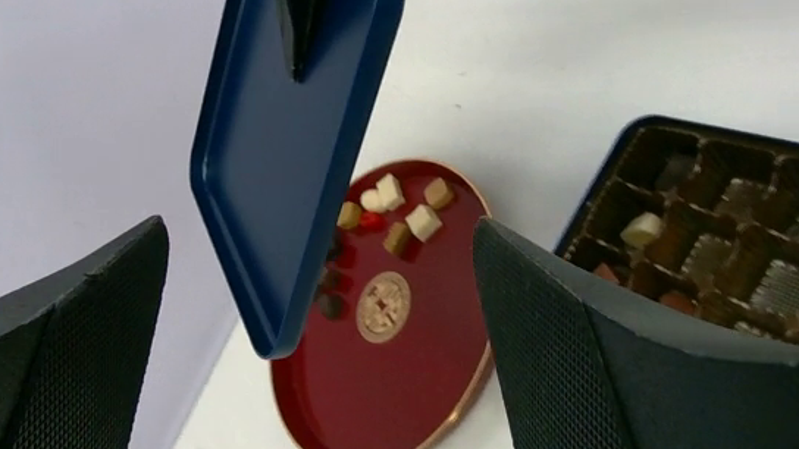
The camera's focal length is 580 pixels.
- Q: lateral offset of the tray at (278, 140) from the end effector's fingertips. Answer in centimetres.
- left by 2.3 centimetres
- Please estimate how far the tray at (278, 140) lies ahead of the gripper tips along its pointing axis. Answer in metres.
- 0.113 metres
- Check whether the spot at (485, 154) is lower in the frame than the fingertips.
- no
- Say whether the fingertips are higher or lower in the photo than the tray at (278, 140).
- lower
